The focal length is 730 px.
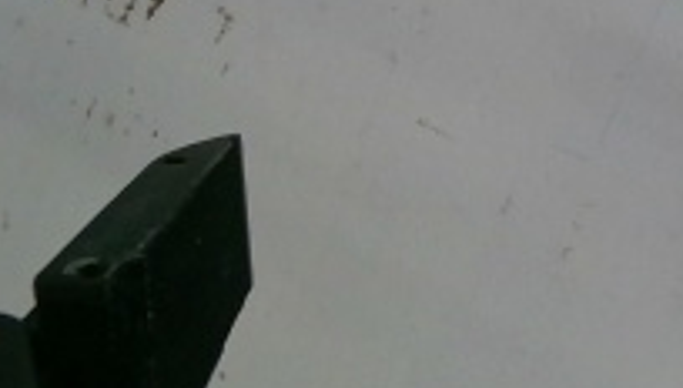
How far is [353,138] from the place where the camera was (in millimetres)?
285

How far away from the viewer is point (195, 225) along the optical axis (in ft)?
0.292

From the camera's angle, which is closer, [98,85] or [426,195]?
[426,195]

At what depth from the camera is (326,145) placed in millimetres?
289

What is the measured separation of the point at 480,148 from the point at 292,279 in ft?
0.298

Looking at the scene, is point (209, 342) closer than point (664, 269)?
Yes

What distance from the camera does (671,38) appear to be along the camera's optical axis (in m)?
0.244

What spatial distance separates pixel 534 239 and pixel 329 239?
7.9 centimetres

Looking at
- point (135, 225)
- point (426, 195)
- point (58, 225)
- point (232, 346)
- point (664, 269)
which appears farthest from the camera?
point (58, 225)

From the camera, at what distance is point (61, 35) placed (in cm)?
32.6

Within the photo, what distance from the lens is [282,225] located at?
0.296 meters

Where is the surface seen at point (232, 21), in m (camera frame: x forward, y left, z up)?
(0.300, 0.044, 0.071)

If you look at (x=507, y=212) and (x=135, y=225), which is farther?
(x=507, y=212)

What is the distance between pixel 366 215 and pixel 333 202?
1.5 centimetres

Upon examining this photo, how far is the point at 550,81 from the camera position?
0.850 ft

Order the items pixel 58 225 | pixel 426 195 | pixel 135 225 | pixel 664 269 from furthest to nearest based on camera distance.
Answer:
1. pixel 58 225
2. pixel 426 195
3. pixel 664 269
4. pixel 135 225

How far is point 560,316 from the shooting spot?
262 millimetres

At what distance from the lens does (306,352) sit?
0.970 feet

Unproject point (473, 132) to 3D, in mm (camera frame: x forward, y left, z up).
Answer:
(269, -50, 23)

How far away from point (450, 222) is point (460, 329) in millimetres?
40

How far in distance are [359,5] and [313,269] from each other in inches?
4.15

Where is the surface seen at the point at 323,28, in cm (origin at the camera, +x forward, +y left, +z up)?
(28.7, 0.7, 6.6)

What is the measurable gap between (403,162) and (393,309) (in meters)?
0.057
